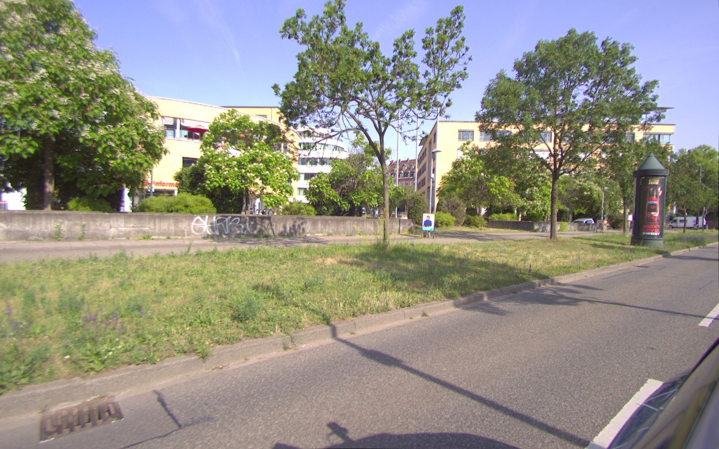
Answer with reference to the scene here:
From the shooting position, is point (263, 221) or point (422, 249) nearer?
point (422, 249)

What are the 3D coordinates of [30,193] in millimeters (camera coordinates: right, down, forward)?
(-13963, -1110, 16029)

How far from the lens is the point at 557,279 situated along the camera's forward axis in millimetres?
9384

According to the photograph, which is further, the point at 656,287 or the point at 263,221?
the point at 263,221

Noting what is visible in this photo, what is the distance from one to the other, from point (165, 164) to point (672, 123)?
8492 cm

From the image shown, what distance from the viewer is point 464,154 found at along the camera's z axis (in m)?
35.4

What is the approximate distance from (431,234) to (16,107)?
18573 mm

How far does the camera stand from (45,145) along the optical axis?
1518cm

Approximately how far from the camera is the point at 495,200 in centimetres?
3816

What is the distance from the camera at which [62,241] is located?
37.0 ft

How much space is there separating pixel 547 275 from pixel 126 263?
972 cm

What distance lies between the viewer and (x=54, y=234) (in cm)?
1144

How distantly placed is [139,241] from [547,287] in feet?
39.9

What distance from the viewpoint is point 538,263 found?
11.0 metres

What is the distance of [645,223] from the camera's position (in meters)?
21.5

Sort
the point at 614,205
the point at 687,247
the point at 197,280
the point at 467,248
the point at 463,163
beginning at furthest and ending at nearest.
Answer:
the point at 614,205 → the point at 463,163 → the point at 687,247 → the point at 467,248 → the point at 197,280

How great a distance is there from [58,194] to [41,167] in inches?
56.6

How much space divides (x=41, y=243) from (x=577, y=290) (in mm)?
14140

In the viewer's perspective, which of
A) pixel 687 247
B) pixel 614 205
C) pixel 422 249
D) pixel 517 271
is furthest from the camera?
pixel 614 205

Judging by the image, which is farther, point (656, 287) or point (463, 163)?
point (463, 163)

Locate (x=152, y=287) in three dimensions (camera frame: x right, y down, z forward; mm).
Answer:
(-3323, 1066, 6102)

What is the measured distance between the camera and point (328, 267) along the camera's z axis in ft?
27.7

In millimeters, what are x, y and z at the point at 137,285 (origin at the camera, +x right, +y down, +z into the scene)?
(-3576, 1032, 6135)
